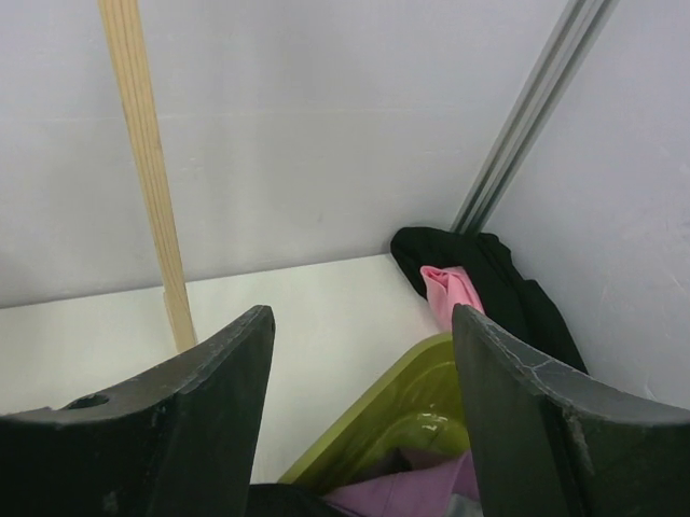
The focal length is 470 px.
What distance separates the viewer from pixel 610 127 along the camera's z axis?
433 mm

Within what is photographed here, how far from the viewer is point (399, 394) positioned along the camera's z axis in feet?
1.388

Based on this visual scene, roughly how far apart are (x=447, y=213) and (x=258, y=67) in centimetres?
34.4

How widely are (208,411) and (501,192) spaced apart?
566 mm

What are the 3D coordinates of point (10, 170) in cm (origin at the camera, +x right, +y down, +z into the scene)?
(-28.2, -7.4, 40.3)

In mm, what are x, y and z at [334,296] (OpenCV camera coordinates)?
(-12, 49, 600)

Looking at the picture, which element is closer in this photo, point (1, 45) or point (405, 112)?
point (1, 45)

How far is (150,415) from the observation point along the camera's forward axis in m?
0.067

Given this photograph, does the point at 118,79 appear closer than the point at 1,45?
Yes

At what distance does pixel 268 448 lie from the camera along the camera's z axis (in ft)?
1.561

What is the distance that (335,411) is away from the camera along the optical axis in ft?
1.670

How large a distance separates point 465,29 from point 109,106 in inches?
12.42

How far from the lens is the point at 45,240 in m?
0.473

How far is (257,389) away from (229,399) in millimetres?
24

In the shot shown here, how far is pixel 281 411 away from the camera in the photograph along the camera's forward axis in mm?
500

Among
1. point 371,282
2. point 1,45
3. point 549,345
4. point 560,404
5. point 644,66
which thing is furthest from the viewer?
point 371,282

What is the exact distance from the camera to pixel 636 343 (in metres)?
0.443
